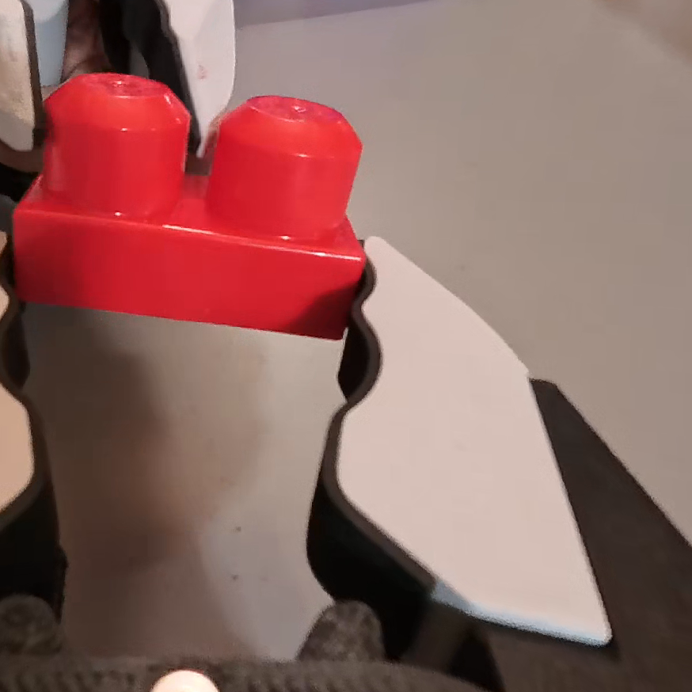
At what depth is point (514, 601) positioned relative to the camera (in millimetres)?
73

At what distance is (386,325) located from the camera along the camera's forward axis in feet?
0.35

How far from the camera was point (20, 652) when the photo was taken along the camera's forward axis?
0.06m

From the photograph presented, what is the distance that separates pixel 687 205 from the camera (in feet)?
1.03

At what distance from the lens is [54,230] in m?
0.10

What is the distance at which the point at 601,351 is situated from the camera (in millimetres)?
254

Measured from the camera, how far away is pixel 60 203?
0.10 metres

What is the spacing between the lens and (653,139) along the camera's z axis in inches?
13.54

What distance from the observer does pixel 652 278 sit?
28.2cm
